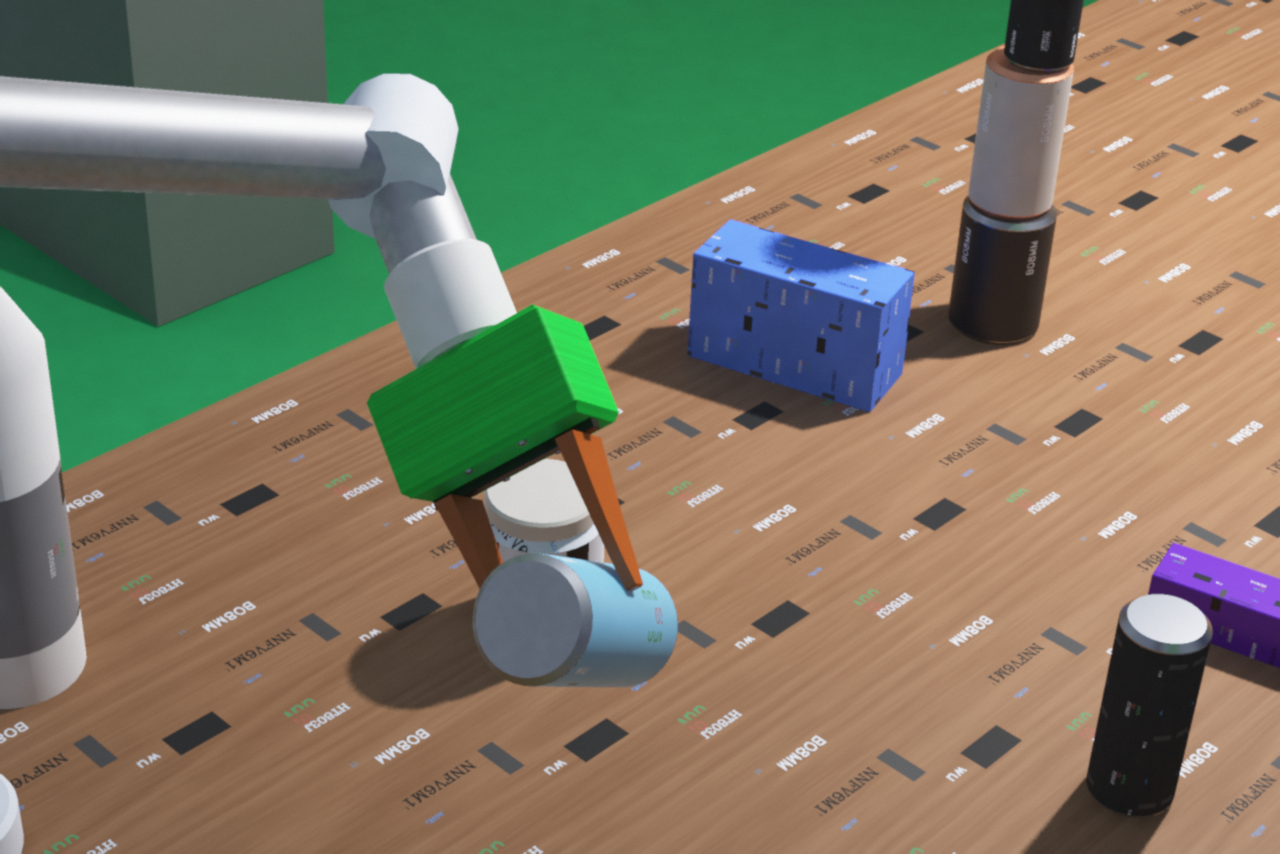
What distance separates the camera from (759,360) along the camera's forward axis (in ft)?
5.544

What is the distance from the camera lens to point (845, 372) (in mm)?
1656

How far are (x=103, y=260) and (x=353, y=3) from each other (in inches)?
42.75

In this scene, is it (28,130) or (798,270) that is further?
(798,270)

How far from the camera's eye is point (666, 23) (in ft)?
12.865

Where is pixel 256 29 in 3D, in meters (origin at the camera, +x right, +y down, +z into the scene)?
(-0.509, -0.527, 2.896)

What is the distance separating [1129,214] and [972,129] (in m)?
0.202

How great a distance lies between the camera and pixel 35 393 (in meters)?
1.254

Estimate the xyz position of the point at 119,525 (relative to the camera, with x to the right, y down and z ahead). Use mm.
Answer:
(-360, 68, 1510)

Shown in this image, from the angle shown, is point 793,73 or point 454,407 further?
point 793,73

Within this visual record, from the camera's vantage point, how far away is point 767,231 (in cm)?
170.3

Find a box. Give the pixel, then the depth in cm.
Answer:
[799, 314], 165.1 cm

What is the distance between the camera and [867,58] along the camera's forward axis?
12.556 ft

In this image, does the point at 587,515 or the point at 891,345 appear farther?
the point at 891,345

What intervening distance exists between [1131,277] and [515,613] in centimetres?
93.1

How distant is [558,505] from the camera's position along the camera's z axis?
1.372 m

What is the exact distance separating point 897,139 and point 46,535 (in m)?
1.020

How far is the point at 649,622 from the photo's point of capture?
3.748 feet
